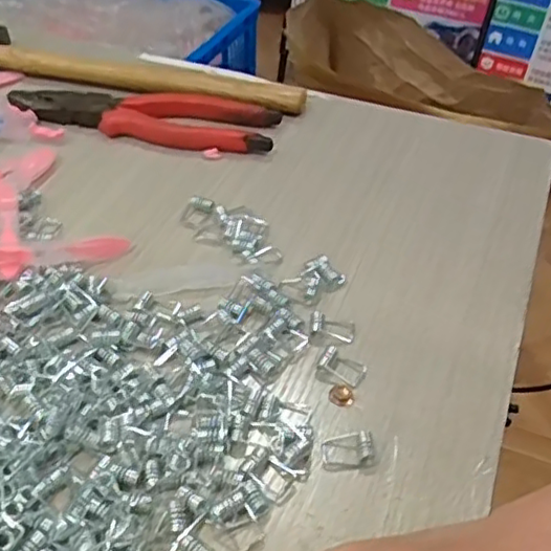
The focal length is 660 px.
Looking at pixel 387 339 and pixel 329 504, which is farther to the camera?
pixel 387 339

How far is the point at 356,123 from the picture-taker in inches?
18.78

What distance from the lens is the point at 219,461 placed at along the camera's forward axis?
27.5 centimetres

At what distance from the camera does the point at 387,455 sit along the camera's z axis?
283mm

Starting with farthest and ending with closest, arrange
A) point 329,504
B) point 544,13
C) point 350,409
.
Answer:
1. point 544,13
2. point 350,409
3. point 329,504

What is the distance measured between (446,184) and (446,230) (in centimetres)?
4.1

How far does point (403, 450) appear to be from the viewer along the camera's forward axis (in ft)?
0.94

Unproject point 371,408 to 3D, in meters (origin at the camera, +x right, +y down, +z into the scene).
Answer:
(0.044, 0.061, 0.299)

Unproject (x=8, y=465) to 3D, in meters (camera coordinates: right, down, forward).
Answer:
(-0.109, 0.078, 0.269)

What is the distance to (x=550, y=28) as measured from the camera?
1545 mm

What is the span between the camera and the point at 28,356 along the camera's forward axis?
1.023 ft

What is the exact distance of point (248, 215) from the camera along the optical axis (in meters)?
0.39

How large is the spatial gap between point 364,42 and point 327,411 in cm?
91.9

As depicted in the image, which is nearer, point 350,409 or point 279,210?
point 350,409

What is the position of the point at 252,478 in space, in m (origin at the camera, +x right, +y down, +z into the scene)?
(-0.009, 0.083, 0.268)

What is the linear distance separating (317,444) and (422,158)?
22.8 centimetres

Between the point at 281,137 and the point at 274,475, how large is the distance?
0.25 m

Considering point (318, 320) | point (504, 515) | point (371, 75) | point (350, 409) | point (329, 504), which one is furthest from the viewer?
point (371, 75)

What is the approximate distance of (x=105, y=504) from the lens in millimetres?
259

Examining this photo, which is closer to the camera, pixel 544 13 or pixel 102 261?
pixel 102 261

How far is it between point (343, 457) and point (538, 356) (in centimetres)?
106.7

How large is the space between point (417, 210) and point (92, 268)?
19.2 cm

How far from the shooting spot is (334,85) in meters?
1.02
